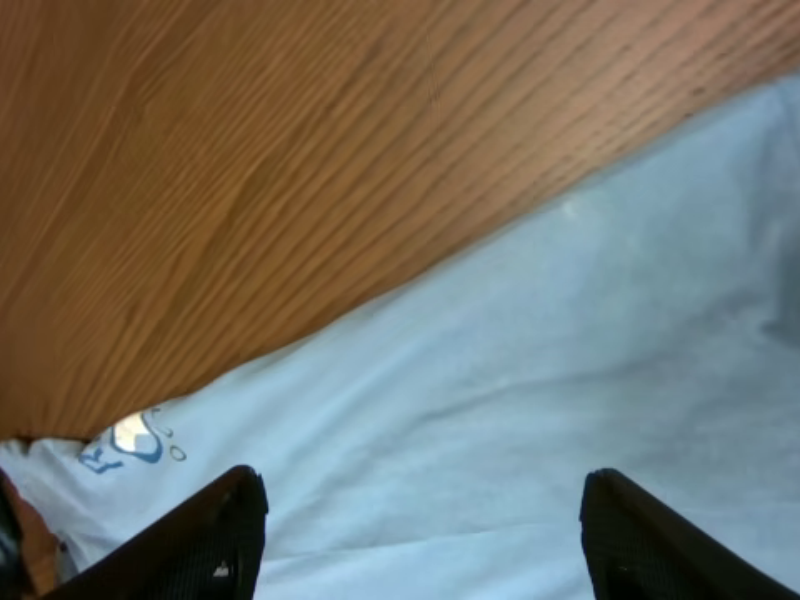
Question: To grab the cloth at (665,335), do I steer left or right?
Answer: right

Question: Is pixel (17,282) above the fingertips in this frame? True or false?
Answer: true

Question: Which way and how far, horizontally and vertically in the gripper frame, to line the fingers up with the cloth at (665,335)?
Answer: right: 10.0 cm, down: 3.6 cm

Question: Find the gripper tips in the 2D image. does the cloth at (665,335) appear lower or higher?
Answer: higher

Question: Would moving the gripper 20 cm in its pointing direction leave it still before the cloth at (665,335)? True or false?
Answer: false

